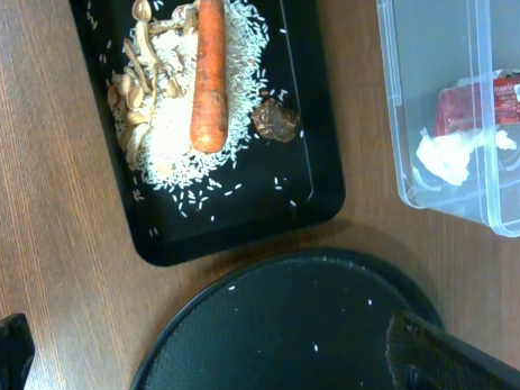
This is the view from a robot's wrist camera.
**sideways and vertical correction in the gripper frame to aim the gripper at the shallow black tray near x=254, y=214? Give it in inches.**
Move 1.5in to the right and 3.4in down.

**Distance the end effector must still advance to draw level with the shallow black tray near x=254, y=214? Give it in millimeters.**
About 233mm, forward only.

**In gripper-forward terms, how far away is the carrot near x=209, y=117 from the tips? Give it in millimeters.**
The carrot near x=209, y=117: 209mm.

